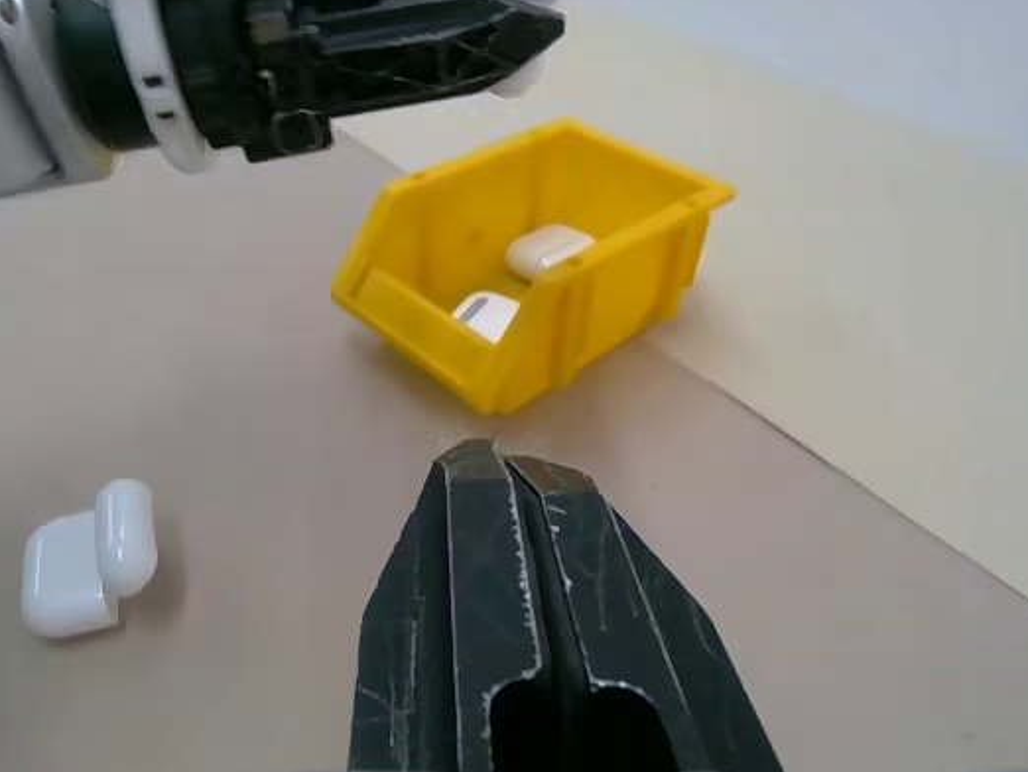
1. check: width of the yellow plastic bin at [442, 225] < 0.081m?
No.
